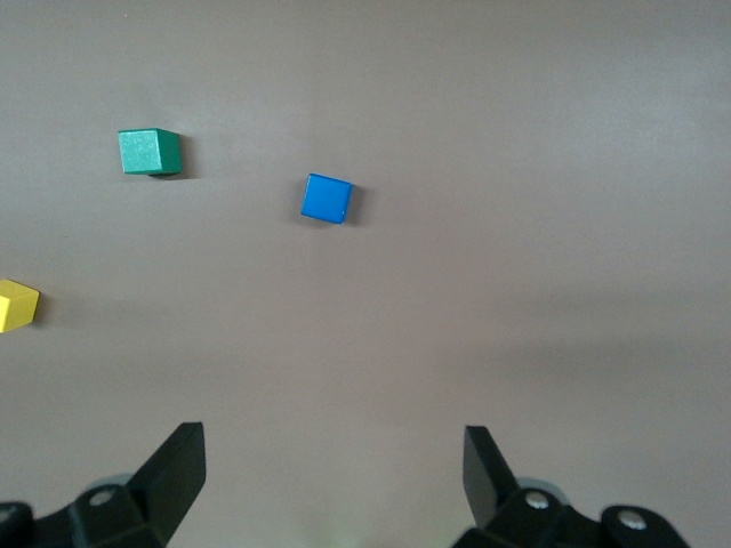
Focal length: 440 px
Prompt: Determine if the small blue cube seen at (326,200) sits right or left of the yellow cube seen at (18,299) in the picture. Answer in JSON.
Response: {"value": "right"}

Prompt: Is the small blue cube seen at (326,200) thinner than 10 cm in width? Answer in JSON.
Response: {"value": true}

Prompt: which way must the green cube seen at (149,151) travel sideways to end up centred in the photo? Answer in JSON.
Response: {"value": "right"}

